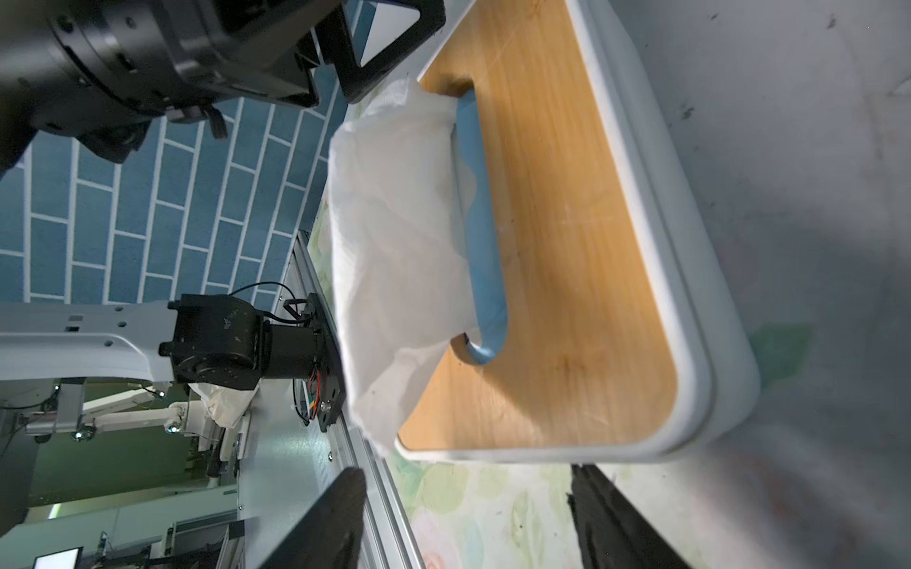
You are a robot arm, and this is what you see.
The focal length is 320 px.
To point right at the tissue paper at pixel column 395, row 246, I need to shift 2.2 centimetres left and 5.4 centimetres up.
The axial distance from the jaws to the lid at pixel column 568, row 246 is 2.6 centimetres.
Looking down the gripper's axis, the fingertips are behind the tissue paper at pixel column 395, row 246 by 3.9 centimetres.
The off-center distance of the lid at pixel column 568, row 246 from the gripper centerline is 3.0 centimetres right.
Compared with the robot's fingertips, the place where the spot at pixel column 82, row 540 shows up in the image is lower.
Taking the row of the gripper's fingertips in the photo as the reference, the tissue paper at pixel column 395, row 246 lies above it.
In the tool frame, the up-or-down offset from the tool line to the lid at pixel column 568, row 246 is 5.8 centimetres up.
